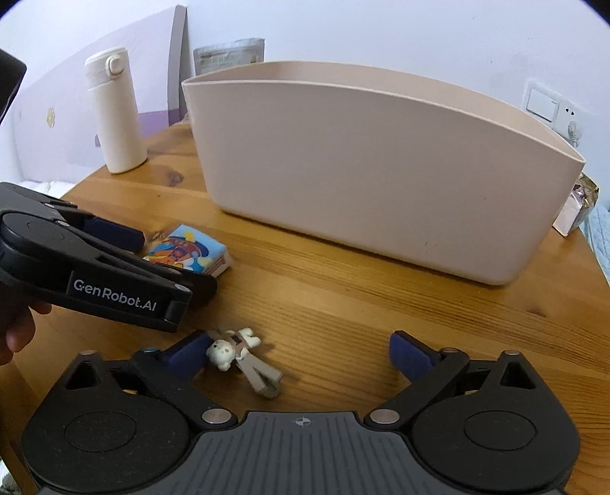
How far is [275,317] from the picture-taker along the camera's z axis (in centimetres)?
17.0

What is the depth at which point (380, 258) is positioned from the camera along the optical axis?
20.6cm

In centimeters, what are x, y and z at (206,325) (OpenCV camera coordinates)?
(-5.8, 3.5, 16.4)

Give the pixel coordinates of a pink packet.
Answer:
(576, 207)

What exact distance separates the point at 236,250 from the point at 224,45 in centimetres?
35.8

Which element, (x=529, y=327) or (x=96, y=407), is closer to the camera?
(x=96, y=407)

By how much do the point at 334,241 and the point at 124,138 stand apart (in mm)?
316

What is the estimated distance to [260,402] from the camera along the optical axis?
5.20 inches

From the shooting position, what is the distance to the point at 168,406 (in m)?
0.06

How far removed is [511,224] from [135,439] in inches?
7.63

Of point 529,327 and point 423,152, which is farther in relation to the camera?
point 529,327

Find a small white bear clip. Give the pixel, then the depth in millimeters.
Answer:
[239, 355], 134 millimeters

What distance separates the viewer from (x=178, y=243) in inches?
7.23

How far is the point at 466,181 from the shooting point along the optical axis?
0.13 meters

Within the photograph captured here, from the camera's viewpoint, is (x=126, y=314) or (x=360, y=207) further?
(x=360, y=207)

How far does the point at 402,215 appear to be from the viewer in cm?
16.4

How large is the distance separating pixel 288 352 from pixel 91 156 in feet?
3.42

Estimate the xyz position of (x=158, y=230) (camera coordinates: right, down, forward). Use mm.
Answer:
(-128, -33, 230)

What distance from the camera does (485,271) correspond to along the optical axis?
16.9 cm
